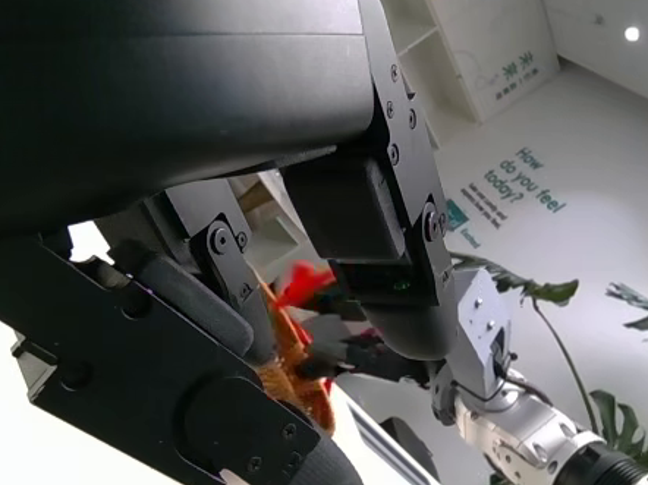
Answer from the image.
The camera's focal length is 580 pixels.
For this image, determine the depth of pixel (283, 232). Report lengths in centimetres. 425 cm
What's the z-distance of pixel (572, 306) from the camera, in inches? 113 in
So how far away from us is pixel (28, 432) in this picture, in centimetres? 32 cm
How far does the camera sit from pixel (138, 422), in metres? 0.09 m
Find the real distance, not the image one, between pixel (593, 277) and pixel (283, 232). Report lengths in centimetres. 216 cm
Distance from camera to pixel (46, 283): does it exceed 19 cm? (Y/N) N
